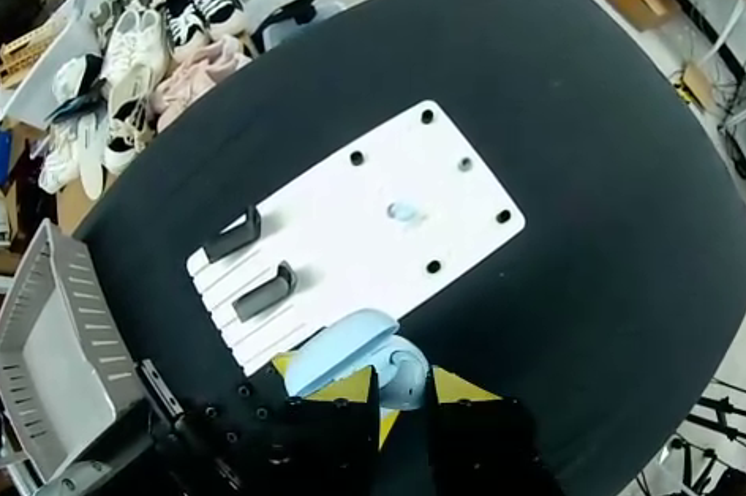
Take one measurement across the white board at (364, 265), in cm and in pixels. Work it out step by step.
True span ≈ 15.7 cm
Edge pixels: (304, 175), (399, 316)
Apparent span = √((399 - 304)² + (316 - 175)²) = 170 px
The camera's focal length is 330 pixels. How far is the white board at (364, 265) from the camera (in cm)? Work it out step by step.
Distance from the camera = focal length × true span / apparent span = 330 × 15.7 / 170 = 30.5 cm
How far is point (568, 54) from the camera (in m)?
0.345
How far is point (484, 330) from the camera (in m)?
0.292
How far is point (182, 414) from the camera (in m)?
0.111
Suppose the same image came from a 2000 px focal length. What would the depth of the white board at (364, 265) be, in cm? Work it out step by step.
Distance from the camera = focal length × true span / apparent span = 2000 × 15.7 / 170 = 184.7 cm
